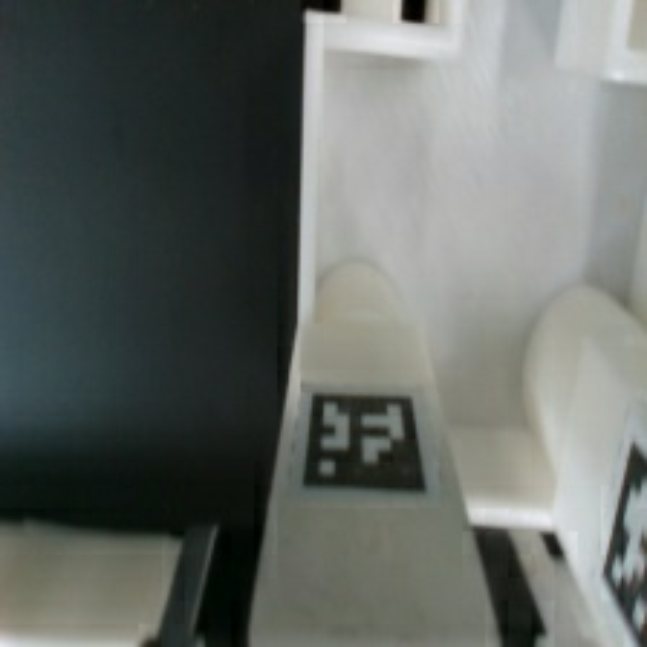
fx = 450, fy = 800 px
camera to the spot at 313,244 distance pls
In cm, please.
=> ~11.0 centimetres
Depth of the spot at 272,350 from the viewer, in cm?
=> ~14.5 centimetres
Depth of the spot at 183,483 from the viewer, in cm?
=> ~15.4 centimetres
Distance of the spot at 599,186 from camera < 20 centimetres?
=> yes
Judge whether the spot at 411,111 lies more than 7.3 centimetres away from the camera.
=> yes
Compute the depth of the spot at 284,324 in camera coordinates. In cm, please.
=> ~14.3 centimetres
